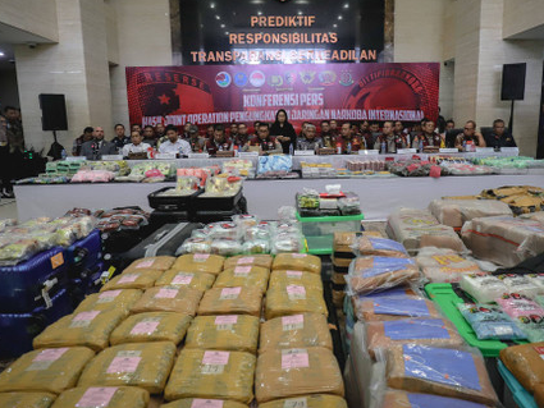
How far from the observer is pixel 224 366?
1215 mm

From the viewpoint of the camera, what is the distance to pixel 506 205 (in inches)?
114

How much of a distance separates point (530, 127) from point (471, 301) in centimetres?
732

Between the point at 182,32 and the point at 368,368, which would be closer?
the point at 368,368

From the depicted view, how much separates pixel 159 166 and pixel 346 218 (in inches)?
113

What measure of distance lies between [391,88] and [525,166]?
430 cm

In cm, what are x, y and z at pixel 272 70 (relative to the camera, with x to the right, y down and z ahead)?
(2, -310, 818)

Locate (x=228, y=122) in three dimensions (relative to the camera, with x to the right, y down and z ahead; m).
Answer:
(-1.00, -1.94, 8.40)

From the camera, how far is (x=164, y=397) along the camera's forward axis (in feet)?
3.77

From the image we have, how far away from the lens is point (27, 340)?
2187mm

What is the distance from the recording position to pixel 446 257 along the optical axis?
215 cm

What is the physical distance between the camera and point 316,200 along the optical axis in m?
2.87

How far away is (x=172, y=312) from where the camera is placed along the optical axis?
1545 mm

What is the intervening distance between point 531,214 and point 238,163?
125 inches

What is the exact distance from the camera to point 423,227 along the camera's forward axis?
2.61 metres

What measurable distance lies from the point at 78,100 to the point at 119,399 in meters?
7.46

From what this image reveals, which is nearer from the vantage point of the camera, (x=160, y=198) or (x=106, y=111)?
(x=160, y=198)

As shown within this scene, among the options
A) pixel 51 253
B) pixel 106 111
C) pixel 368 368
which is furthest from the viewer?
pixel 106 111

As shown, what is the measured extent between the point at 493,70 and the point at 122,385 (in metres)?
8.32

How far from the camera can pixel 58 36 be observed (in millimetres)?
6971

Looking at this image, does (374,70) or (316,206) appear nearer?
(316,206)

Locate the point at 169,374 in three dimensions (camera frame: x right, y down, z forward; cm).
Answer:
(-33, 56, 123)

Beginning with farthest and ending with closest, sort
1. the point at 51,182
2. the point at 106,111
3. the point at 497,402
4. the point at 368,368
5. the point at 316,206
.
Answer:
the point at 106,111 → the point at 51,182 → the point at 316,206 → the point at 368,368 → the point at 497,402
